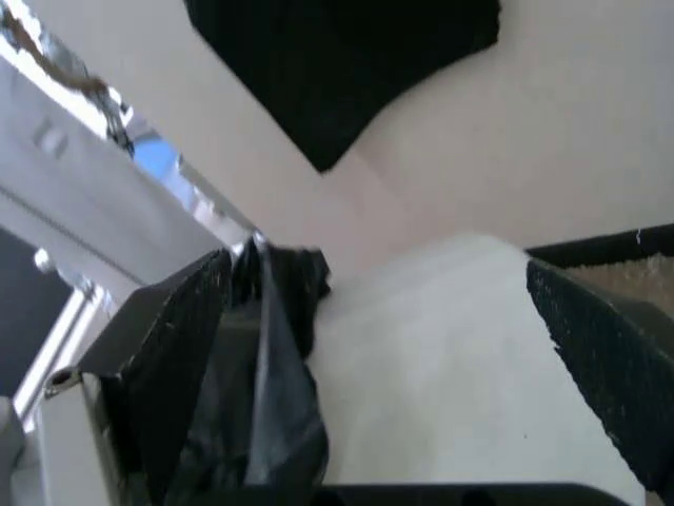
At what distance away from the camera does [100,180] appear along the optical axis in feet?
4.085

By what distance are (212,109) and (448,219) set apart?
0.497 meters

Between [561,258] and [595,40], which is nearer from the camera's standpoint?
[595,40]

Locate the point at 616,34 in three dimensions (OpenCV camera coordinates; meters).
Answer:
(0.309, -0.177, 0.363)

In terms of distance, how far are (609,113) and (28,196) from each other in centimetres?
151.0

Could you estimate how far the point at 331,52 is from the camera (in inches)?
18.32

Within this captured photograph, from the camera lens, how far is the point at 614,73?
390 millimetres

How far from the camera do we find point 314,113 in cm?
51.0

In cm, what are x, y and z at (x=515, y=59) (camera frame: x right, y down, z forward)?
(22.9, -18.0, 41.8)

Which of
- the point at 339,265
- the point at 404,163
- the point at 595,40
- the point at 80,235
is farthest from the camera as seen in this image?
the point at 80,235

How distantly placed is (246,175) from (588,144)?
0.652m

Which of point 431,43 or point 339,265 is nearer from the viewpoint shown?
point 431,43

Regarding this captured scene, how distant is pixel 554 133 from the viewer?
1.536ft

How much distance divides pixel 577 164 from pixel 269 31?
18.02 inches

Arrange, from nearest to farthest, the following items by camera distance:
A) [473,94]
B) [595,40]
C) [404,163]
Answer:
[595,40], [473,94], [404,163]

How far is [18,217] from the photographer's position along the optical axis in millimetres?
1125

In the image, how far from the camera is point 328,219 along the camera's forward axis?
820mm

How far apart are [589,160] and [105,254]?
139.4cm

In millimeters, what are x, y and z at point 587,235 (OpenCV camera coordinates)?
(438, -23, 574)

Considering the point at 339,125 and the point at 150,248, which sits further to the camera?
the point at 150,248

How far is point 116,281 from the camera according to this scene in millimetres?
1280

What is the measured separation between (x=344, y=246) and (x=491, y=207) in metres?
0.372

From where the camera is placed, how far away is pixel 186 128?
0.750 meters
